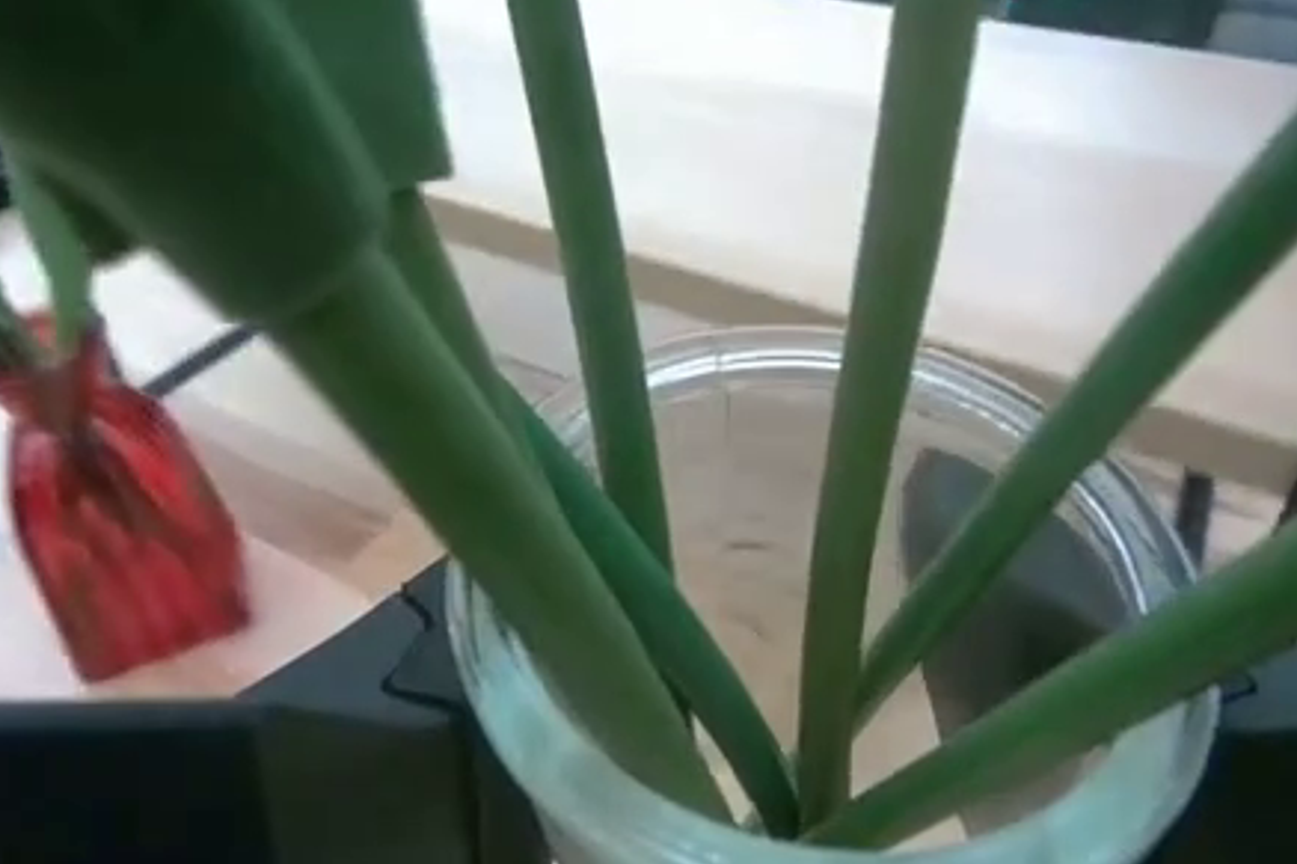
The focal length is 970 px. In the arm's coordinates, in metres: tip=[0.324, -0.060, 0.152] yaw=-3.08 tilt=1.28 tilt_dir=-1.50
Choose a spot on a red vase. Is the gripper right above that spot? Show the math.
Red vase: at (117, 512)
Going straight down, the gripper lands at: (745, 671)
Error right in the image ≈ -0.171 m
Error up in the image ≈ 0.115 m
Image right, in the arm's axes = (cos(yaw), sin(yaw)) = (cos(-3.08), sin(-3.08)) = (-0.998, -0.062)
Image up, in the arm's axes = (-sin(yaw), cos(yaw)) = (0.062, -0.998)
Move = error right * image right + error up * image up = -0.171 * (-0.998, -0.062) + 0.115 * (0.062, -0.998) = (0.178, -0.104) m
Goal = tip + move = (0.324, -0.060) + (0.178, -0.104) = (0.502, -0.164) m
Distance to move = sqrt(0.178^2 + (-0.104)^2) = 0.206 m
Lined up (within 0.02 m)? 0.206 >= 0.02, so no
